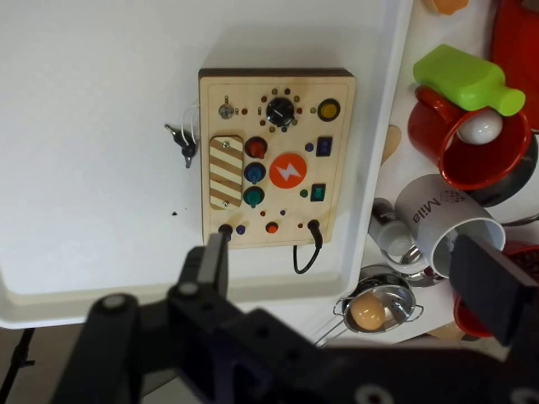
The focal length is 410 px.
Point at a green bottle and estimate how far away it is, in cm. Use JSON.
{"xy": [465, 77], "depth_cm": 36.0}
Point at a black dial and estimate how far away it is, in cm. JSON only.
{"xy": [281, 108], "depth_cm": 38.6}
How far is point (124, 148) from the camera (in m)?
0.417
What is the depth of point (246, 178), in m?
0.423
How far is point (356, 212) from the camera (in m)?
0.487
